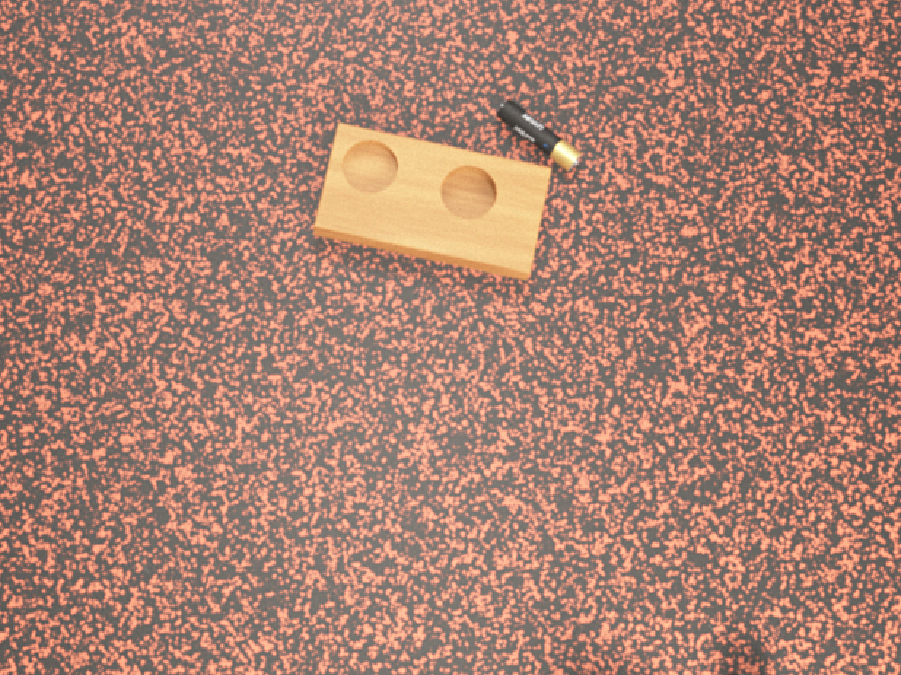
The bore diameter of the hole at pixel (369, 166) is 2.6 centimetres.
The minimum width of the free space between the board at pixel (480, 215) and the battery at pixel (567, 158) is 0.7 centimetres.
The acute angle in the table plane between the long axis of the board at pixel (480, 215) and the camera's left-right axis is 12°.
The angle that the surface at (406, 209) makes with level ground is 0°.
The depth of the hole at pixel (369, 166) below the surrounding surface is 0.6 centimetres.
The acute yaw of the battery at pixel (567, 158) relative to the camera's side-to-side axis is 39°.
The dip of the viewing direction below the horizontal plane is 77°.
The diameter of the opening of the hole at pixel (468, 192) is 2.6 centimetres.
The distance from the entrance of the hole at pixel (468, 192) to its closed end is 1.0 centimetres.
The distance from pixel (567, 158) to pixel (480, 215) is 4.9 centimetres.
